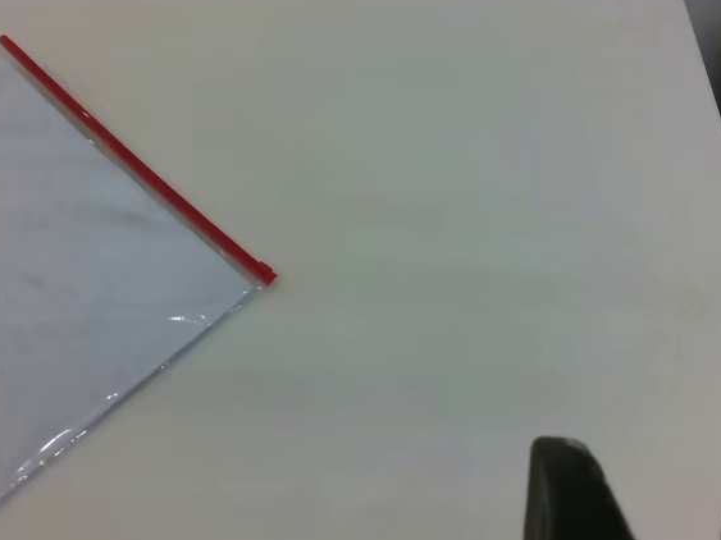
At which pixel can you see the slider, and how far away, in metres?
[264,273], 0.550 metres

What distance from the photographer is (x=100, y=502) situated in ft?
1.54

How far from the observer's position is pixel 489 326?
53.0 centimetres

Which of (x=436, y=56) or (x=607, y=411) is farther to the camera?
(x=436, y=56)

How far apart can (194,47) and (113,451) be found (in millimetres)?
351

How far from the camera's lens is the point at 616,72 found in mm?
654

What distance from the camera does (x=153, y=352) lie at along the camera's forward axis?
1.705ft

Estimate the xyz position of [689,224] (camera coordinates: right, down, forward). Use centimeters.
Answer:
(23.8, -3.3, 57.2)

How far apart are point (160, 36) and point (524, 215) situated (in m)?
0.35

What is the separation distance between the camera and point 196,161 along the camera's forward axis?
0.60m

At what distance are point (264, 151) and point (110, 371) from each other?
0.678 feet

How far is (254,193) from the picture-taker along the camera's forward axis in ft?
1.93

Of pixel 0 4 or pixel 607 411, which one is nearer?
pixel 607 411

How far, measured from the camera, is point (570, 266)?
554 mm

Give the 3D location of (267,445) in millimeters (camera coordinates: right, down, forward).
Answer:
(-59, 111, 487)

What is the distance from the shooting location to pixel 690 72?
654mm

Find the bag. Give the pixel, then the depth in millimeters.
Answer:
[76,287], 544 millimeters

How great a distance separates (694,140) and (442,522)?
1.186 ft
